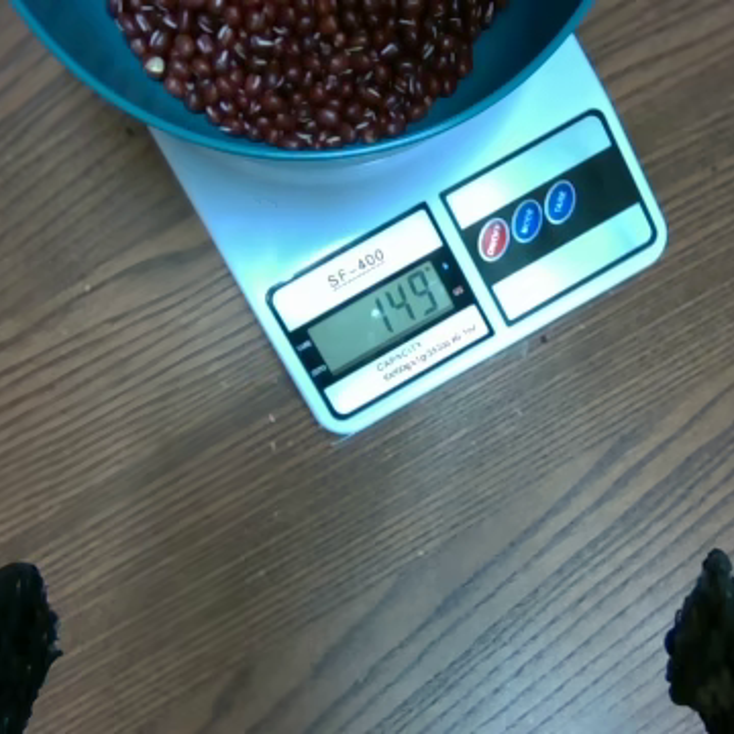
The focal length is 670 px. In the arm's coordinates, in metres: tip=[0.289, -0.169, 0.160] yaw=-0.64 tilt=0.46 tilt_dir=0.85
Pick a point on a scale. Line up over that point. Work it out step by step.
Scale: pixel (408, 255)
Where the gripper would land: (357, 458)
Error right in the image ~ 0.018 m
Error up in the image ~ 0.077 m
Image right, in the arm's axes = (cos(yaw), sin(yaw)) = (cos(-0.64), sin(-0.64)) = (0.802, -0.597)
Image up, in the arm's axes = (-sin(yaw), cos(yaw)) = (0.597, 0.802)
Move = error right * image right + error up * image up = 0.018 * (0.802, -0.597) + 0.077 * (0.597, 0.802) = (0.060, 0.051) m
Target = tip + move = (0.289, -0.169) + (0.060, 0.051) = (0.349, -0.118) m
Length of the move = sqrt(0.060**2 + 0.051**2) = 0.079 m
Lined up before moving (within 0.02 m)? 0.079 >= 0.02, so no
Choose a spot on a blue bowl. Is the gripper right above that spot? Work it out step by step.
Blue bowl: pixel (100, 43)
Where the gripper would land: (357, 458)
Error right in the image ~ -0.076 m
Error up in the image ~ 0.127 m
Image right, in the arm's axes = (cos(yaw), sin(yaw)) = (cos(-0.64), sin(-0.64)) = (0.802, -0.597)
Image up, in the arm's axes = (-sin(yaw), cos(yaw)) = (0.597, 0.802)
Move = error right * image right + error up * image up = -0.076 * (0.802, -0.597) + 0.127 * (0.597, 0.802) = (0.015, 0.147) m
Target = tip + move = (0.289, -0.169) + (0.015, 0.147) = (0.304, -0.022) m
Length of the move = sqrt(0.015**2 + 0.147**2) = 0.148 m
Lined up (within 0.02 m)? 0.148 >= 0.02, so no
